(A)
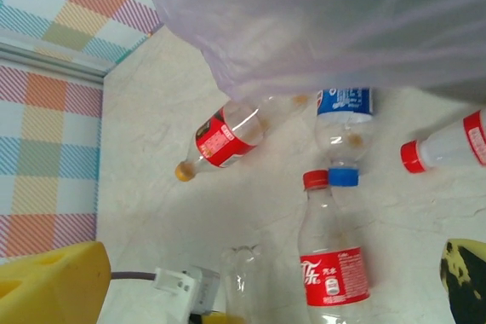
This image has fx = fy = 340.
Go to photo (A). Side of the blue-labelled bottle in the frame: right.
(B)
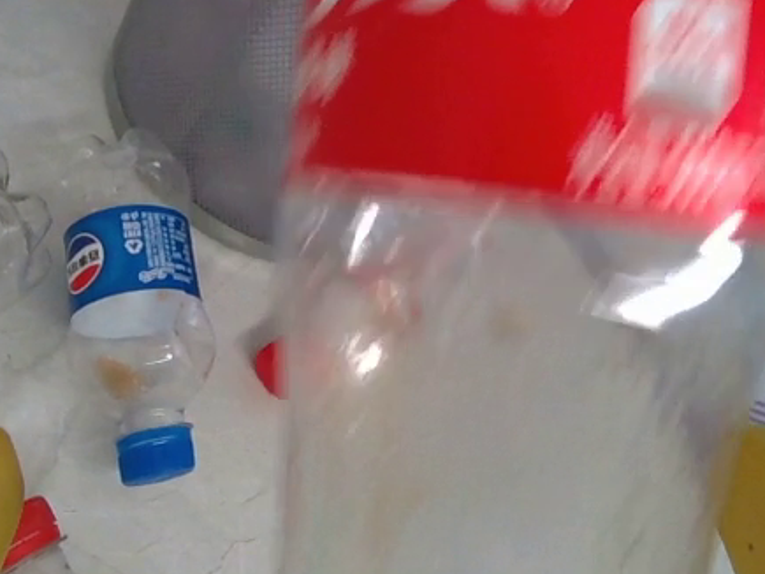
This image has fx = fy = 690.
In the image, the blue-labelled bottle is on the left.
